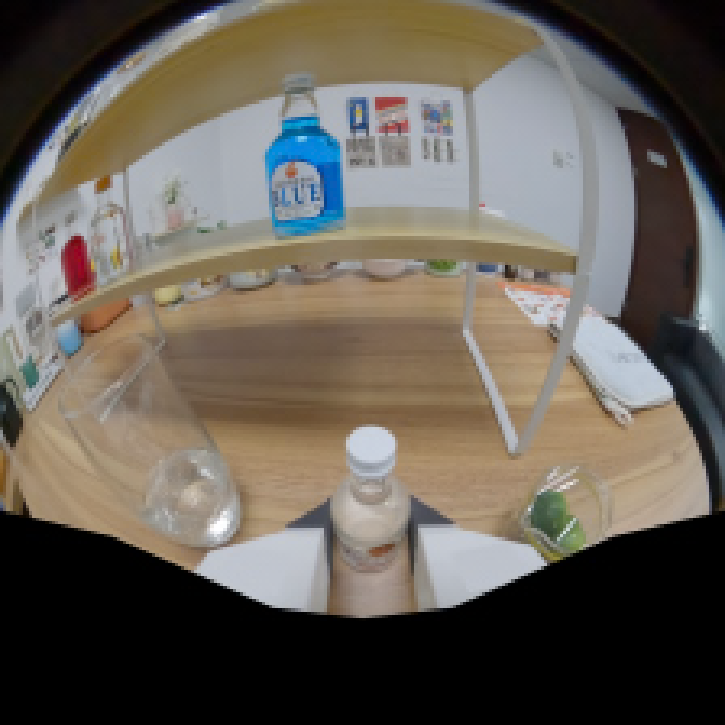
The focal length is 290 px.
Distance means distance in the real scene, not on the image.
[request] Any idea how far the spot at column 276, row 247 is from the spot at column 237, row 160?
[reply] 212.3 cm.
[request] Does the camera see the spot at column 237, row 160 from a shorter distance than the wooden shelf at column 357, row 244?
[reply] No.
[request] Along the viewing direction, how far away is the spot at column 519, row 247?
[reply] 10.6 cm.
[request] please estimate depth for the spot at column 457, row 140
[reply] 132.2 cm.
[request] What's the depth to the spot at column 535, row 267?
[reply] 11.1 cm.
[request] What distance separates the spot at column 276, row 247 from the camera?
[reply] 11.5 cm.
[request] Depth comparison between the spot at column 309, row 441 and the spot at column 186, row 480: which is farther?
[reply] The spot at column 309, row 441.
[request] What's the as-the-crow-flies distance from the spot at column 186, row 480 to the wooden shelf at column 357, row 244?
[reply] 13.5 cm.
